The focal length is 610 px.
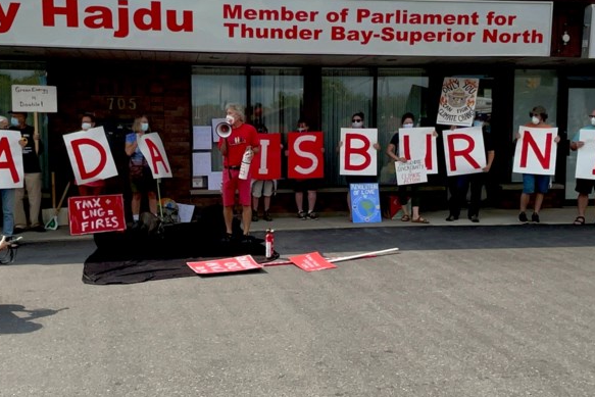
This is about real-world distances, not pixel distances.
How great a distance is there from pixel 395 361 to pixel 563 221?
24.9ft

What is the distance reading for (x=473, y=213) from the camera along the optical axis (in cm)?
1092

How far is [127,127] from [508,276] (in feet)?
22.7

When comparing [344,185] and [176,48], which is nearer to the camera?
[176,48]

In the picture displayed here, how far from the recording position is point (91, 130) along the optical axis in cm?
930

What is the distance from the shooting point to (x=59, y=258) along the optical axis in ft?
25.7

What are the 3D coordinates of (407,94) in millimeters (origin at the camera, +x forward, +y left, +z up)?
(12332, -2222, 2117)

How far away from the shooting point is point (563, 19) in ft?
34.1

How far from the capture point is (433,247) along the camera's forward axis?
8670mm

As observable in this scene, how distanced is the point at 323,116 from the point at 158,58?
3.46 metres

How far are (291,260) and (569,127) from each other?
8230mm

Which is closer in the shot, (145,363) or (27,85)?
(145,363)

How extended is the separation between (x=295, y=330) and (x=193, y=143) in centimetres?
670

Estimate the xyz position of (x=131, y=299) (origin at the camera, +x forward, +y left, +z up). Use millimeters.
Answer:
(6018, 1668, -1009)

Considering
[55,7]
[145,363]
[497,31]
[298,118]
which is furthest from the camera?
[298,118]

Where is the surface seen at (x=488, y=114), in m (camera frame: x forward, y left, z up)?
(12.45, -3.85, 1.71)

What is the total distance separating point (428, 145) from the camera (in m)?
10.7

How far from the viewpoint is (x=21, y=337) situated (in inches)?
194

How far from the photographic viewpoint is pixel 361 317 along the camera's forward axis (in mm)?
5558

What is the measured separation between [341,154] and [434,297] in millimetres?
4882

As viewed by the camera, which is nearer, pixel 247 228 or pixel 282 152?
pixel 247 228

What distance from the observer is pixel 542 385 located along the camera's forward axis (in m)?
4.22

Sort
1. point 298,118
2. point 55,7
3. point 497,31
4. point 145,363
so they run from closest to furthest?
point 145,363 → point 55,7 → point 497,31 → point 298,118
